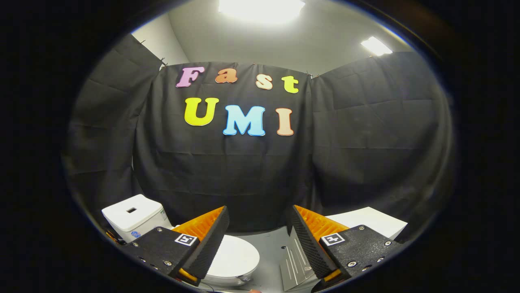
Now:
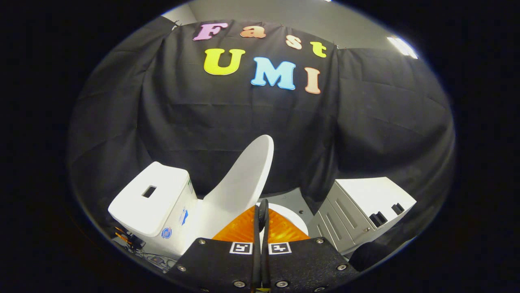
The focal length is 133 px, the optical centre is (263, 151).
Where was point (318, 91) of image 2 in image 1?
[291, 132]
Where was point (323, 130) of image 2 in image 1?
[301, 170]
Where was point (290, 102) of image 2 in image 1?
[261, 148]
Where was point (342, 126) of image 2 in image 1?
[319, 163]
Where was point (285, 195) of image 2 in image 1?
[270, 233]
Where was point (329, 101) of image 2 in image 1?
[305, 139]
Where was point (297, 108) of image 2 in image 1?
[270, 153]
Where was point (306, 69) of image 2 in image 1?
[277, 110]
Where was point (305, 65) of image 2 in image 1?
[276, 106]
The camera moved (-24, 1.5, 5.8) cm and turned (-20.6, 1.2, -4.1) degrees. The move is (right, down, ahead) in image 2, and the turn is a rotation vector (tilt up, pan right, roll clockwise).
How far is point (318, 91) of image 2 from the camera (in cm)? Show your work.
Match in image 1: (291, 132)
Lens distortion: too large to triangulate
Depth by eye ≈ 106.9 cm
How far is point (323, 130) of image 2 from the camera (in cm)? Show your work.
Match in image 1: (301, 170)
Lens distortion: too large to triangulate
Depth by eye ≈ 120.2 cm
